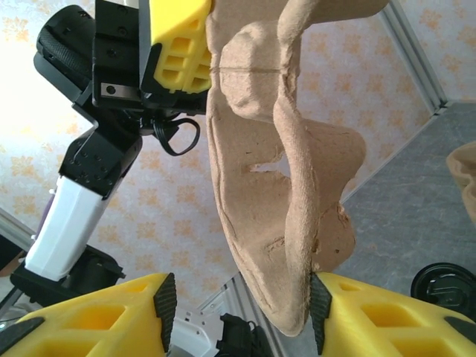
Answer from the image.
| the carrier seen at (260, 186) offset from gripper (L/R) | 1.0 cm right |
| fingers to the carrier seen at (260, 186) forward along the gripper's axis | 7.2 cm |
